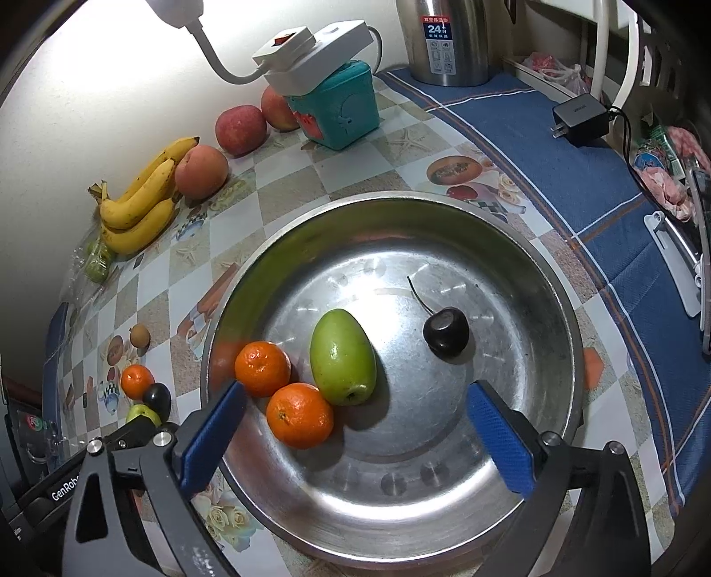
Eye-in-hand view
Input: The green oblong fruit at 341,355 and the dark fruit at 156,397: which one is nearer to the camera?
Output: green oblong fruit
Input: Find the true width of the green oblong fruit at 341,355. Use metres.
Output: 0.036
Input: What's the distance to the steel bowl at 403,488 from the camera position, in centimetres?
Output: 13.5
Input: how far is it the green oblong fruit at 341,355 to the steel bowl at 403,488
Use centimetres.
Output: 9.1
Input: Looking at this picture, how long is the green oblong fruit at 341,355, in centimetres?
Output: 5.6
